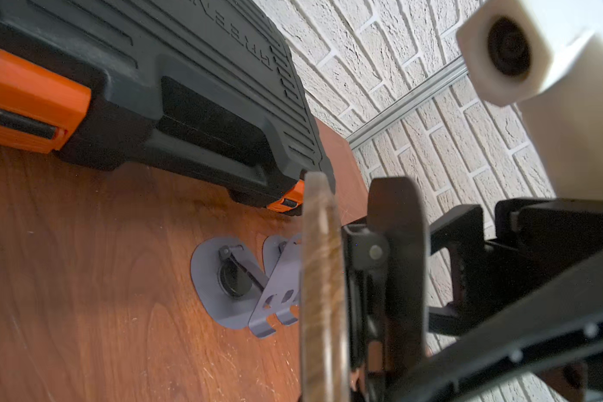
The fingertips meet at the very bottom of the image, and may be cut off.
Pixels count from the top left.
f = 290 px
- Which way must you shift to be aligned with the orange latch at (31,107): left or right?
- My answer: left.
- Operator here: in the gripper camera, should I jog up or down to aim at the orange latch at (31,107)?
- Should be up.
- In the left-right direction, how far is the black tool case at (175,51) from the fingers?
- Probably 0.115 m left.
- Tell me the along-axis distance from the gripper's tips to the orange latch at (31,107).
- Around 0.095 m to go.
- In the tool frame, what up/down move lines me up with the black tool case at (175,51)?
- It's 0.104 m up.
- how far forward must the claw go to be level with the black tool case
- Estimated 0.186 m.
